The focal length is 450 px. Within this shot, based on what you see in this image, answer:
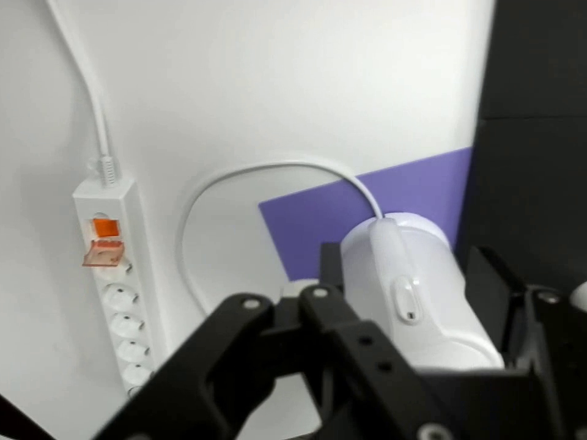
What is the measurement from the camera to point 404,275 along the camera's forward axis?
1.227ft

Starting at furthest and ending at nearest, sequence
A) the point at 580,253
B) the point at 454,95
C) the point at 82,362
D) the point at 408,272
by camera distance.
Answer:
the point at 82,362 > the point at 580,253 > the point at 454,95 > the point at 408,272

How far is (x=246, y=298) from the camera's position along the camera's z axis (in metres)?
0.119

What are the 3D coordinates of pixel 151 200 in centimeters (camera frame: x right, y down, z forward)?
(-14.9, -2.1, 48.8)

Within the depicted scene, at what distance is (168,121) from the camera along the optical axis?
17.37 inches

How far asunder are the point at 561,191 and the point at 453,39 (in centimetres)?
21.4

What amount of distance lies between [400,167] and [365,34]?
13.8cm

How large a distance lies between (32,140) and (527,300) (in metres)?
0.468

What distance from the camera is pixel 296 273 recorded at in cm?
53.8

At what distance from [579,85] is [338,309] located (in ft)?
1.394

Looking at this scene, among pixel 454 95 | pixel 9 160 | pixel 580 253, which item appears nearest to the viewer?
pixel 454 95

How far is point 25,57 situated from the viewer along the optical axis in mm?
412

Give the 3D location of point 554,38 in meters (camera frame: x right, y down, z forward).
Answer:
(0.236, -0.165, 0.391)

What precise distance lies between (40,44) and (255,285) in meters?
0.322

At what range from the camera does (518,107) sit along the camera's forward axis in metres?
0.426

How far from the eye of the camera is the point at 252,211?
1.619 feet

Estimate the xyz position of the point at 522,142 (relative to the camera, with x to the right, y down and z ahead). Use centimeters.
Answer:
(23.5, -8.0, 44.5)

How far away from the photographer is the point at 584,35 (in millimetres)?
389

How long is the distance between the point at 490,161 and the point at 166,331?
0.445 meters

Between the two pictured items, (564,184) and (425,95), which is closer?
(425,95)

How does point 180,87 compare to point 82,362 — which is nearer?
point 180,87

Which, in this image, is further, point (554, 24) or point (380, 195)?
point (380, 195)

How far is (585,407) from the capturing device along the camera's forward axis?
7.2cm
